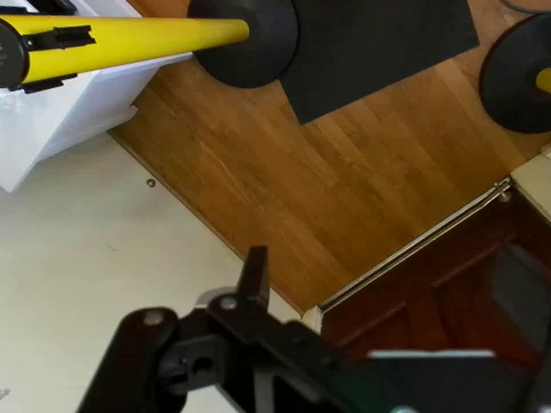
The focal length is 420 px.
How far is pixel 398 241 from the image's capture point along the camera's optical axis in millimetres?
1575

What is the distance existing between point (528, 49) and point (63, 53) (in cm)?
129.0

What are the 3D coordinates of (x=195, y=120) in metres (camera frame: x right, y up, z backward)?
(-0.277, 0.299, -1.491)

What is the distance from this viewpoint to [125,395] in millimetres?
84

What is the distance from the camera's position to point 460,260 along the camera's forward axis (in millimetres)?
1322

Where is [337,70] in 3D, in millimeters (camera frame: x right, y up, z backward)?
(202, 440, -1349)

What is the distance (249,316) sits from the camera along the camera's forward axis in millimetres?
109

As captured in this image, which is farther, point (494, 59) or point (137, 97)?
point (137, 97)

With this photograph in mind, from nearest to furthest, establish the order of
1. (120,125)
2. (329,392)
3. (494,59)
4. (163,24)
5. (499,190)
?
(329,392), (163,24), (494,59), (499,190), (120,125)

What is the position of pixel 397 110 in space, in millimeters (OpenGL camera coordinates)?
(405, 319, -1373)

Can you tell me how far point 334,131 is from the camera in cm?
143.2

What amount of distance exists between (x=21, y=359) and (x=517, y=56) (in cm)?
151.0

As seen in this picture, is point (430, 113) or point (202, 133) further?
point (202, 133)

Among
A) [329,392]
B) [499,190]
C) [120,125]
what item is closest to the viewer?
[329,392]

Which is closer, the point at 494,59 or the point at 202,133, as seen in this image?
the point at 494,59

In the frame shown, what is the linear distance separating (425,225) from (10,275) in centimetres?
127.5

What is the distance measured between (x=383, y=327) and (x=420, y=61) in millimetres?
871

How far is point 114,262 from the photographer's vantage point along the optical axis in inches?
47.98

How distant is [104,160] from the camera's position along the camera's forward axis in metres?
1.464

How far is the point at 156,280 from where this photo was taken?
1289 millimetres

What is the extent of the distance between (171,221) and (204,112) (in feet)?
1.311

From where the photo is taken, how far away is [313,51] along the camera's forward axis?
1337 millimetres

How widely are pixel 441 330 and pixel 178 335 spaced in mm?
1196
